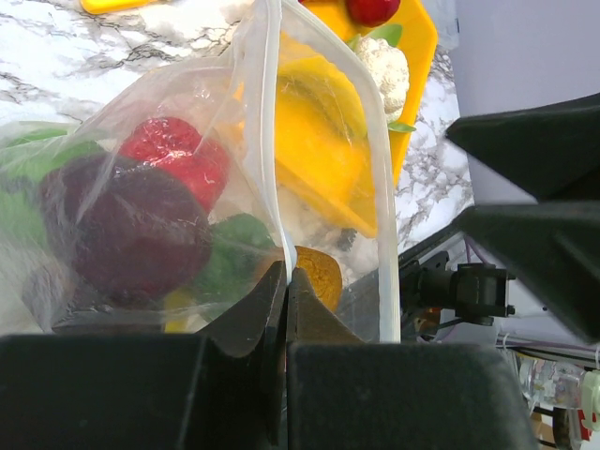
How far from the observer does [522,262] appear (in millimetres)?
153

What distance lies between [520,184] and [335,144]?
0.949 feet

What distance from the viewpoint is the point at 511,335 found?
859mm

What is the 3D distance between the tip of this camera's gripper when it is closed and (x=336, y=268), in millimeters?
91

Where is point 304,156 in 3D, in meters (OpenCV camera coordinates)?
(0.002, -0.090, 0.450)

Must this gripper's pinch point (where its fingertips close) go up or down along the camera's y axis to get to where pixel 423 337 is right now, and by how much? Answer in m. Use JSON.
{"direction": "down", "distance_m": 0.166}

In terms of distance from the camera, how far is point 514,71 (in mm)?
692

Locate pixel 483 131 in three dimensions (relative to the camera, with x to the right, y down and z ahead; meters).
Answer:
(0.099, -0.054, 0.200)

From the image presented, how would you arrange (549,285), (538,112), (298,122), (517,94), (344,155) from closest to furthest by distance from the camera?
(549,285) < (538,112) < (298,122) < (344,155) < (517,94)

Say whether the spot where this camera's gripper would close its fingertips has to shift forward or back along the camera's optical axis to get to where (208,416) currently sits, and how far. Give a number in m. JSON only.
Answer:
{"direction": "back", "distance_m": 0.108}

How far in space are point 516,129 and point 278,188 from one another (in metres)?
0.277

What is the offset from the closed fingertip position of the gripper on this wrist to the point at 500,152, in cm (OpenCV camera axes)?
(11.8, -6.2, 5.6)

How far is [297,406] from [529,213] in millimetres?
141

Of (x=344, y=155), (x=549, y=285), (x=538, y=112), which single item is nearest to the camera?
(x=549, y=285)

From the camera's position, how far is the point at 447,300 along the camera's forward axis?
1.868 feet

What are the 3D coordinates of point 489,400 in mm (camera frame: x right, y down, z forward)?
(16, 14, 31)

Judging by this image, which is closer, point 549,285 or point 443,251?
point 549,285

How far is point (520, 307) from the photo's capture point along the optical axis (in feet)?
1.692

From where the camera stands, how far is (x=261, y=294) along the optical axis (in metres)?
0.109

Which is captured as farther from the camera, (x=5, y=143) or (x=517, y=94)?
(x=517, y=94)

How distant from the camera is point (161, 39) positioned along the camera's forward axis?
344 millimetres

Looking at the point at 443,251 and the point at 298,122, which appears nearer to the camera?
the point at 298,122

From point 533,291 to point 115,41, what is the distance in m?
0.362

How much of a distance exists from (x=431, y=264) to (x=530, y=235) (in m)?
0.515

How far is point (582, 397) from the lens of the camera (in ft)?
2.990

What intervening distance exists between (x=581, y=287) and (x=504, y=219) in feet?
0.161

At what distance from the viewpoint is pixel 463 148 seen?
8.26 inches
